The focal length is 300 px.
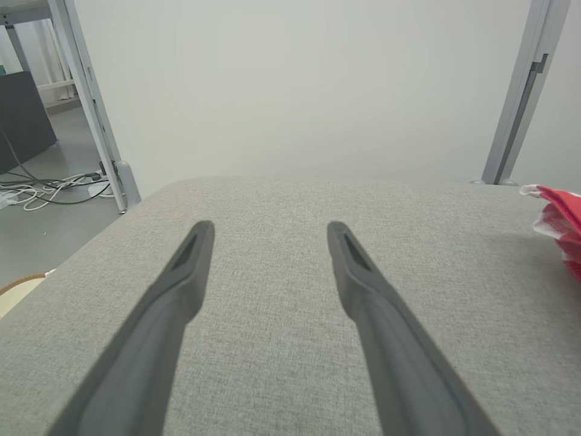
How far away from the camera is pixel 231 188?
1.430 ft

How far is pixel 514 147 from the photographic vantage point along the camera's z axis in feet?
2.154

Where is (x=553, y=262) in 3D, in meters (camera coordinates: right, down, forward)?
(0.226, 0.038, 0.259)

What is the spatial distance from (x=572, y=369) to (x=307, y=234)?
218 mm

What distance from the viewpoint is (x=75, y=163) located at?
1.565 meters

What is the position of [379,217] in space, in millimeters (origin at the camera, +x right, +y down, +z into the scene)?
(100, -1, 340)

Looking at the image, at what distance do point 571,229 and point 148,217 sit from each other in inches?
16.76

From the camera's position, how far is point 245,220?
1.157ft

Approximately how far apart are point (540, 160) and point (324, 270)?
675 millimetres

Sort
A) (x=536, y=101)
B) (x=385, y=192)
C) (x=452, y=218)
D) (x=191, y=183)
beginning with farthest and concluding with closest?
1. (x=536, y=101)
2. (x=191, y=183)
3. (x=385, y=192)
4. (x=452, y=218)

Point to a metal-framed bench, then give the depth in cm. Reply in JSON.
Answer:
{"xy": [85, 90], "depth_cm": 81.0}

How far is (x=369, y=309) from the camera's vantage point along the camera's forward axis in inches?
2.91

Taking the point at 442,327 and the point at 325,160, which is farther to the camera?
the point at 325,160

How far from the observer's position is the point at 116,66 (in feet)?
2.467

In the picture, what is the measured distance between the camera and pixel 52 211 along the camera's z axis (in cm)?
123.2

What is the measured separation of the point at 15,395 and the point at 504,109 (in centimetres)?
82.9

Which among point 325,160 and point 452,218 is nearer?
point 452,218

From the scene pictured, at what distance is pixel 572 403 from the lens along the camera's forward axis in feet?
0.550
